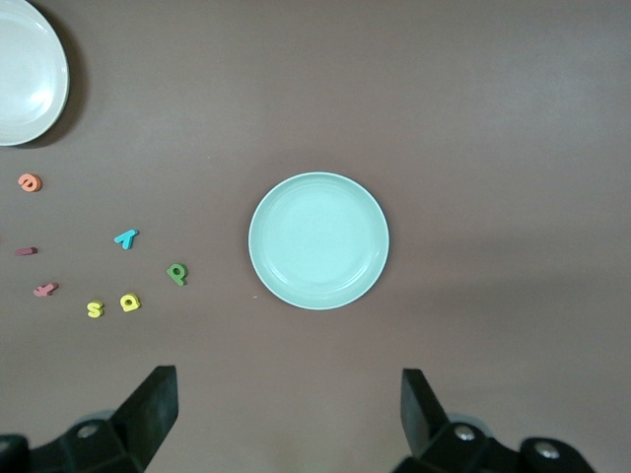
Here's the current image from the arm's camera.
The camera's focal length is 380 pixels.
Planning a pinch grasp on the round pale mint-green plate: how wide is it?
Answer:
199mm
